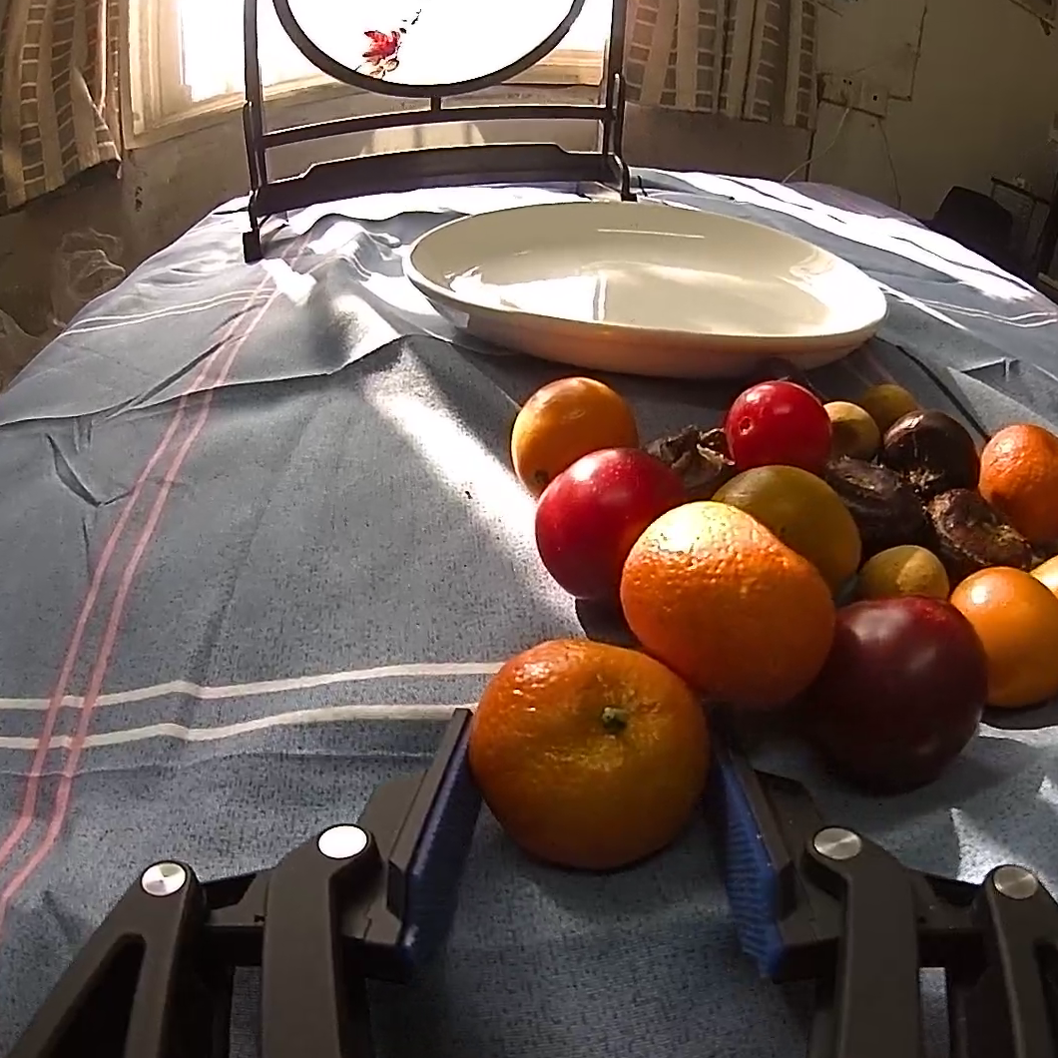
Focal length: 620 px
Q: Would the large orange near (586, 748) be too wide for fingers opened to 0.84 inches?
A) No B) Yes
A: B) Yes
Q: Would getting the small orange near (570, 418) to the white oval plate near (647, 287) involve moving it closer to the camera or farther from the camera?
A) farther B) closer
A: A) farther
Q: Direction in the image for moving the small orange near (570, 418) to the large orange near (586, 748)? Select up or down.
A) up B) down
A: B) down
Q: In the camera's frame, what displacement brings the large orange near (586, 748) to where the white oval plate near (647, 287) is? Give left/right, up/down and forward/back.
A) left: 1.3 inches, then up: 7.6 inches, then forward: 9.0 inches B) left: 1.3 inches, then down: 7.6 inches, then forward: 9.0 inches C) right: 1.3 inches, then down: 7.6 inches, then forward: 9.0 inches D) right: 1.3 inches, then up: 7.6 inches, then forward: 9.0 inches
A: D) right: 1.3 inches, then up: 7.6 inches, then forward: 9.0 inches
